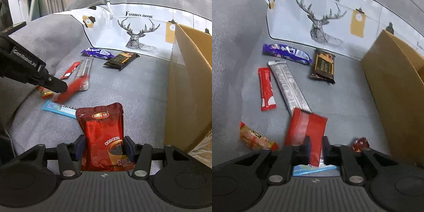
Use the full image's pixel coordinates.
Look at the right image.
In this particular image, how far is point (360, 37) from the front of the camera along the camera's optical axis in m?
0.450

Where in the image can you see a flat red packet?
[308, 128]

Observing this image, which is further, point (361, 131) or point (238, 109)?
point (361, 131)

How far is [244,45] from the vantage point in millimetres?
164

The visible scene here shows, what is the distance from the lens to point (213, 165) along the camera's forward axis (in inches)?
3.42

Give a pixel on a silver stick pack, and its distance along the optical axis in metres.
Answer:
(289, 88), 0.239 metres

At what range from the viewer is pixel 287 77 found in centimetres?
25.1

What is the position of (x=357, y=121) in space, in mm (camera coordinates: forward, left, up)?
(266, -81, -32)

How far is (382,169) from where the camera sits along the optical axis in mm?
62

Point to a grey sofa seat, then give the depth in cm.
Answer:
[357,101], 29.8 cm

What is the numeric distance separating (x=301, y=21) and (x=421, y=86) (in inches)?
15.24

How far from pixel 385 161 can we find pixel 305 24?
435 mm

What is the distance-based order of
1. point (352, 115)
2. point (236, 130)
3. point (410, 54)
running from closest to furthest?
point (236, 130) < point (352, 115) < point (410, 54)

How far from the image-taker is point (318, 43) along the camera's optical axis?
0.367 metres

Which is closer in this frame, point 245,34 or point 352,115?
point 245,34

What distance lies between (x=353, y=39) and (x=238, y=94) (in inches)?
16.80

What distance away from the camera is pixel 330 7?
39.1cm

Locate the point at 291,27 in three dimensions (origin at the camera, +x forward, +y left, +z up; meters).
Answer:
(0.351, 0.079, 0.232)

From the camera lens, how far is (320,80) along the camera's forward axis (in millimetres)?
291

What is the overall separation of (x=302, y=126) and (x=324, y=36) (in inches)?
12.84
